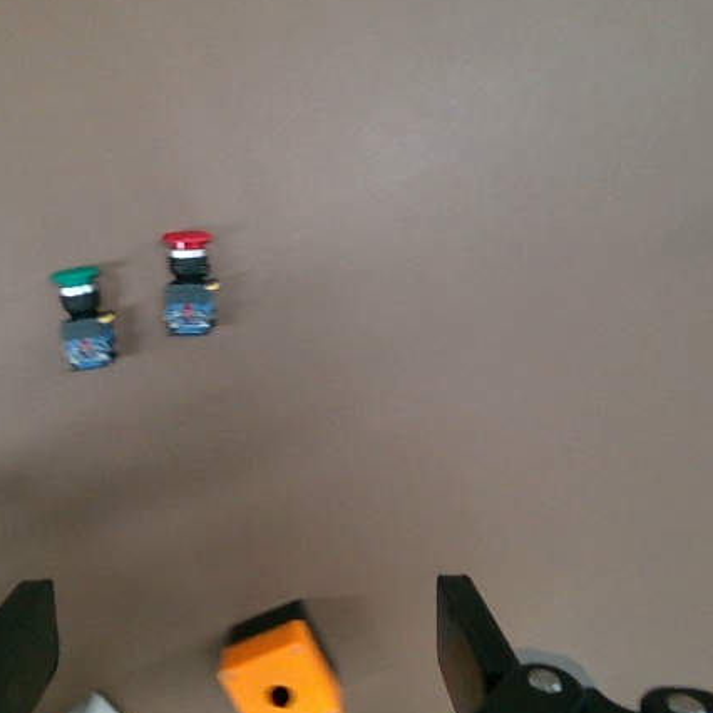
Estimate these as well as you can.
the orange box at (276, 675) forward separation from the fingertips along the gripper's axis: 32.8 centimetres
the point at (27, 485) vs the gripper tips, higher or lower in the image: higher
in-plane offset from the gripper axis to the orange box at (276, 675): 0.3 centimetres right, then 23.9 centimetres down
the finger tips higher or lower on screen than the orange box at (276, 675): higher
